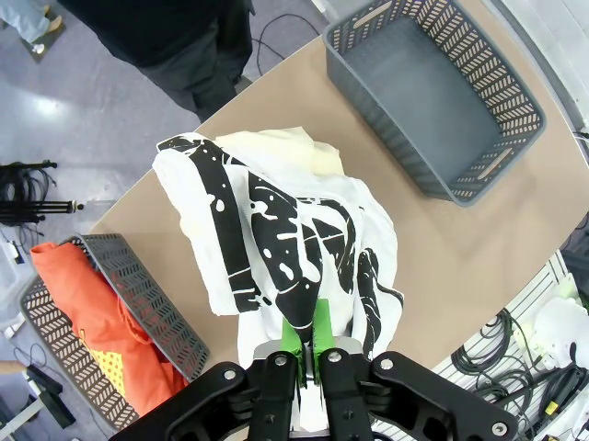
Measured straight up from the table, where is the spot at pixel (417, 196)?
Roughly 0.000 metres.

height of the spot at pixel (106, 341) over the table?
Roughly 0.123 metres.

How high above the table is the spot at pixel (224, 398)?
Roughly 0.443 metres.

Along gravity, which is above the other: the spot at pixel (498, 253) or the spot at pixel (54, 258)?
The spot at pixel (54, 258).

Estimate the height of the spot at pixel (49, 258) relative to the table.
Roughly 0.144 metres.

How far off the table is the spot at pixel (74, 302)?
Roughly 0.127 metres.

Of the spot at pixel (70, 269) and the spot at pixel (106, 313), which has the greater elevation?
The spot at pixel (70, 269).

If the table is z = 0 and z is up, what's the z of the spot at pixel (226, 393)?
Roughly 0.443 metres.

